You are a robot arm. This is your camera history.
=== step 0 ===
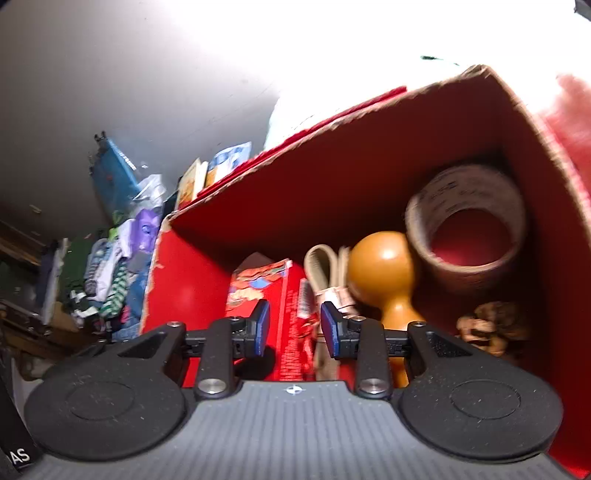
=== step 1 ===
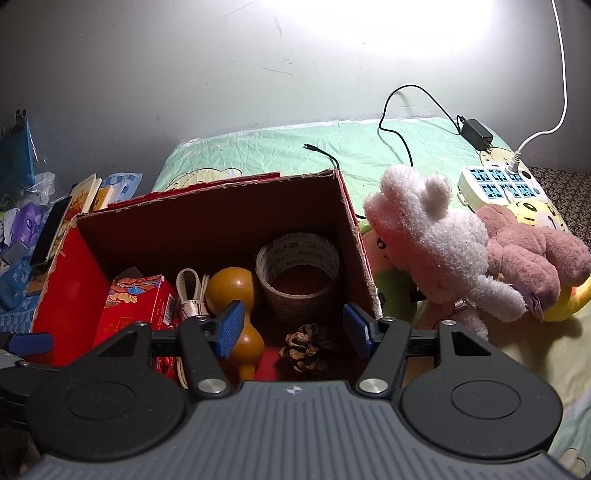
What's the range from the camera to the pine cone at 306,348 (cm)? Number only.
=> 23.2
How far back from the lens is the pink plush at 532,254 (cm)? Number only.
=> 17.4
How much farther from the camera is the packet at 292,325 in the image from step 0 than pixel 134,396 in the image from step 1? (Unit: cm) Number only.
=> 18.4
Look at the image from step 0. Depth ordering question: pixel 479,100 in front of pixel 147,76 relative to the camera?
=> Yes.
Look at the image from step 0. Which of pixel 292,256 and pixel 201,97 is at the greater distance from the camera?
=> pixel 201,97
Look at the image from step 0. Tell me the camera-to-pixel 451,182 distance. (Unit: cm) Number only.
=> 18.0
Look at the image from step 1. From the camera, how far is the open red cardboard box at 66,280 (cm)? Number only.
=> 21.5
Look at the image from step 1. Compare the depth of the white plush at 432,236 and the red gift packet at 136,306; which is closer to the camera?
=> white plush
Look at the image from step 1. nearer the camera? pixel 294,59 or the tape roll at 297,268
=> tape roll at 297,268
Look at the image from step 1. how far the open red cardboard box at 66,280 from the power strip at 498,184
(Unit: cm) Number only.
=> 60.5
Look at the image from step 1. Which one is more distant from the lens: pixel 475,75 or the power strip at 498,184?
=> pixel 475,75
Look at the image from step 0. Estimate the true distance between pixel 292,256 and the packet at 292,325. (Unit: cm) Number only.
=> 9.3
